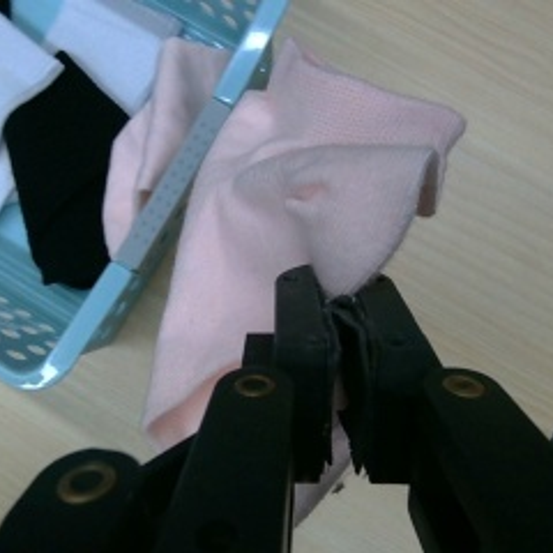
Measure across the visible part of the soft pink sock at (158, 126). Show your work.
Actual size ≈ 10.3 cm
Endpoints: (106, 228), (200, 46)
Size in the image = √((200 − 106)² + (228 − 46)²) = 205 px
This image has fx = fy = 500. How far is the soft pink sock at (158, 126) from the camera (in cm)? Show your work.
Depth = focal length × actual size ÷ size in the image = 500 × 10.3 ÷ 205 = 25.1 cm
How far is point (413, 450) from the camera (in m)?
0.077
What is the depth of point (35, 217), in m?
0.267
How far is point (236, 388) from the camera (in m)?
0.072
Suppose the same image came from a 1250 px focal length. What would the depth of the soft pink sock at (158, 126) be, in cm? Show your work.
Depth = focal length × actual size ÷ size in the image = 1250 × 10.3 ÷ 205 = 62.8 cm
